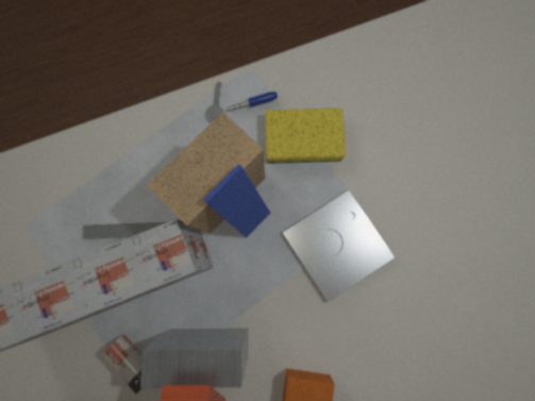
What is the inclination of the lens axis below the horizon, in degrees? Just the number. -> 82
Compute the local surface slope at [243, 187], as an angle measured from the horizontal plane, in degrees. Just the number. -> 76
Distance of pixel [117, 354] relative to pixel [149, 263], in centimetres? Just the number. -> 14.7
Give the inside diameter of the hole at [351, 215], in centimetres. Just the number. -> 1.2
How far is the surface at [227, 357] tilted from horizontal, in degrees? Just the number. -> 0
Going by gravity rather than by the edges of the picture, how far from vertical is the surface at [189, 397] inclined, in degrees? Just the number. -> 66
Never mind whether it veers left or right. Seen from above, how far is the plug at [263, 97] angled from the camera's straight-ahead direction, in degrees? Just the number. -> 77
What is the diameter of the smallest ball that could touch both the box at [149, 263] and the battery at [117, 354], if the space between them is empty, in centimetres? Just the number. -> 3.4
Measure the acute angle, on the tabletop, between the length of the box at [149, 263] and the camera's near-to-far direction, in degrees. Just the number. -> 73
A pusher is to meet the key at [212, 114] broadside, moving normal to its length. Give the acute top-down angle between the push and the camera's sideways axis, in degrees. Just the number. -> 2
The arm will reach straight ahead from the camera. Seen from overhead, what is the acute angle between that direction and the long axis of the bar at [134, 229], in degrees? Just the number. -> 88
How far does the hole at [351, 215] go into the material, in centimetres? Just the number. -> 0.5
